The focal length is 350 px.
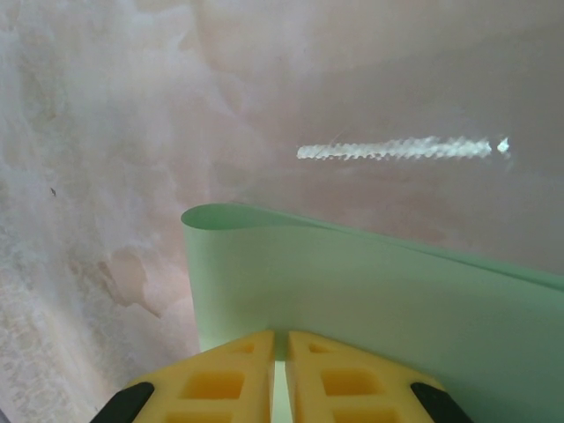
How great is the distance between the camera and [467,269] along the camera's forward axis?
61 millimetres

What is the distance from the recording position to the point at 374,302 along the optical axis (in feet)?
0.240

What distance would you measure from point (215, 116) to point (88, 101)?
0.067 meters

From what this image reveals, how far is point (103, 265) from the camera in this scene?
0.153 m

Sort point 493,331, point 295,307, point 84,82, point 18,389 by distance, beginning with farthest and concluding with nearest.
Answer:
1. point 18,389
2. point 84,82
3. point 295,307
4. point 493,331

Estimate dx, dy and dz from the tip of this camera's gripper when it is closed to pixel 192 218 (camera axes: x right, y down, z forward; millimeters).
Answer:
(-26, -35, 6)

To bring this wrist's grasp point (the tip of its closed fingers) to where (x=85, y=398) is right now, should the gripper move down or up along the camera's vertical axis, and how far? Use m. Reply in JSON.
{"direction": "down", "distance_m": 0.084}

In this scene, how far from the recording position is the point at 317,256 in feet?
0.259

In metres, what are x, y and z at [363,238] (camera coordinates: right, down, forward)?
(0.017, 0.005, 0.071)

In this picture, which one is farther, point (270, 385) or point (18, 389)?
point (18, 389)

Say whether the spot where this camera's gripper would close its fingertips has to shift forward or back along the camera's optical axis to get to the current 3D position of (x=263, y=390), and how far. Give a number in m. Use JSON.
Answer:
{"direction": "back", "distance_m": 0.032}

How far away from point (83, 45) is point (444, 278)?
13.3cm

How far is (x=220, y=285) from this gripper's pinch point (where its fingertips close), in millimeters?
25

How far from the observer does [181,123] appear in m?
0.097

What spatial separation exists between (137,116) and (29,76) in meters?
0.083

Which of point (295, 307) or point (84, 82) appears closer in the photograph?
point (295, 307)

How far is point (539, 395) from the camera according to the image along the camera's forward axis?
59 mm

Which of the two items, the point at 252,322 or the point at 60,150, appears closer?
the point at 252,322

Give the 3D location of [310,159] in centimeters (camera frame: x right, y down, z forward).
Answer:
(0.6, -1.2, 7.5)

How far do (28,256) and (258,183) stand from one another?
209 millimetres

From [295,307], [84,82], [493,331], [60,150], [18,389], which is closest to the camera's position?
[493,331]

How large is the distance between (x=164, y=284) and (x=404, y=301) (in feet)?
0.288

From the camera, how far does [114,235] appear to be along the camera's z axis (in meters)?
0.140

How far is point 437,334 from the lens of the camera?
66 millimetres

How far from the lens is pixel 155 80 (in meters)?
0.099

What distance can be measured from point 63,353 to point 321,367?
226mm

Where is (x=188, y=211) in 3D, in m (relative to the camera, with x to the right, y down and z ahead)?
(-0.027, -0.001, 0.099)
